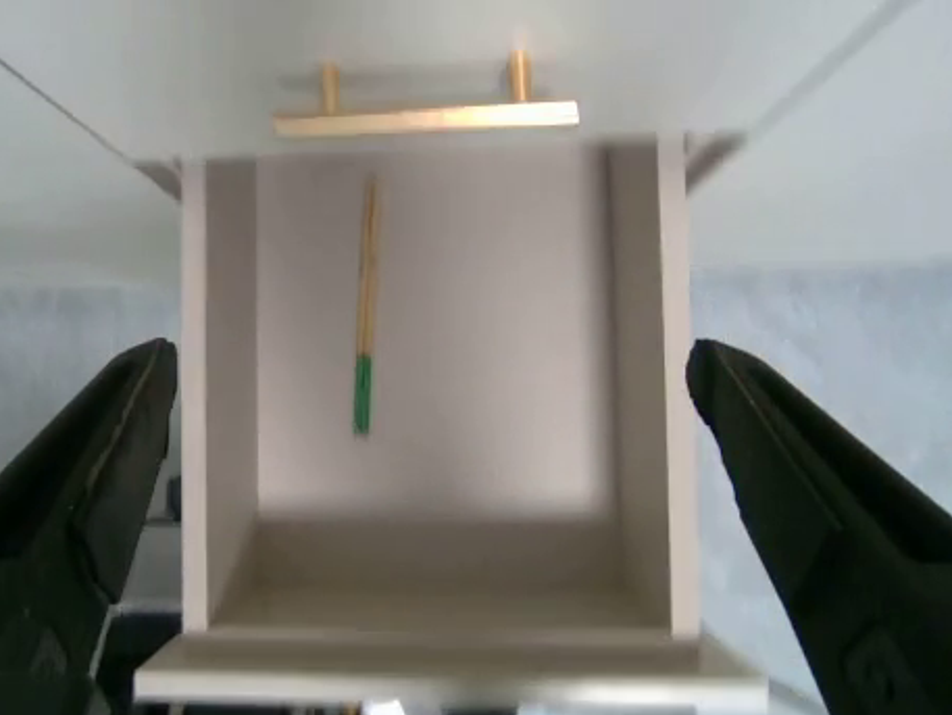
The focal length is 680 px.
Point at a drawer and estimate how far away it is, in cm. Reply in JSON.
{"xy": [476, 532], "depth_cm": 57.7}
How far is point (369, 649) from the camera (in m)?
0.447
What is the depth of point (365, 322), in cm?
56.9
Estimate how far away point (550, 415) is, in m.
0.568
